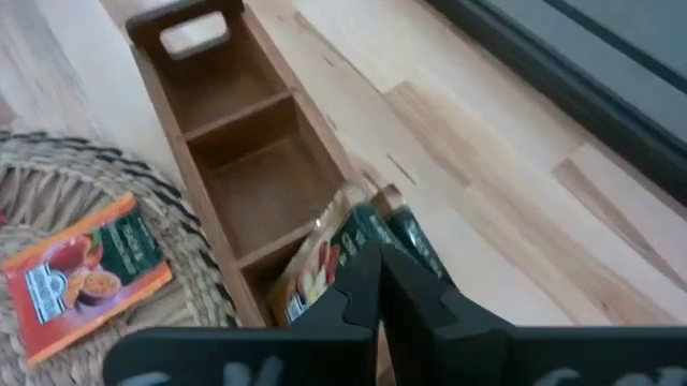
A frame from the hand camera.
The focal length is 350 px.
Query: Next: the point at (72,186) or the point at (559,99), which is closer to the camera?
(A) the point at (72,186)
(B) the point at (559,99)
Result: (A)
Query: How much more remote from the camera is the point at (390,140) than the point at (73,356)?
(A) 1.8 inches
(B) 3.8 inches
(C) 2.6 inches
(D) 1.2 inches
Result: (C)
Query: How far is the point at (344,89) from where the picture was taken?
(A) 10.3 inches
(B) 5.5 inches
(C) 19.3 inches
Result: (A)
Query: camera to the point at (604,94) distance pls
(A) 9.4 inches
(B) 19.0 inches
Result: (A)
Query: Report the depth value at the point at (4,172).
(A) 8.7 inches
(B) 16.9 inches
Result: (A)
